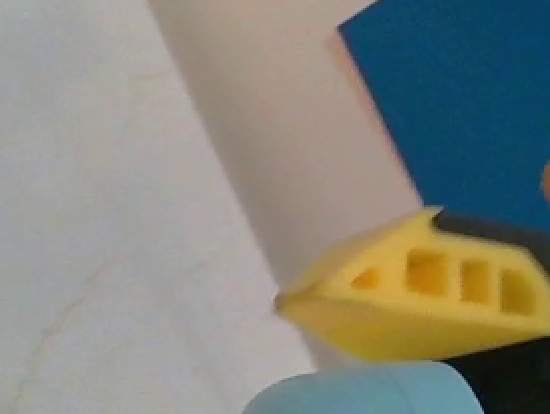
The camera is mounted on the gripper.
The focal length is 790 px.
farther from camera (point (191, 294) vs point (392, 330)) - point (191, 294)
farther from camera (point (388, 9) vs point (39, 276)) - point (388, 9)
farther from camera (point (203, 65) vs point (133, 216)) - point (203, 65)
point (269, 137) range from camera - 78 cm
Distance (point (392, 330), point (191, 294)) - 43 cm
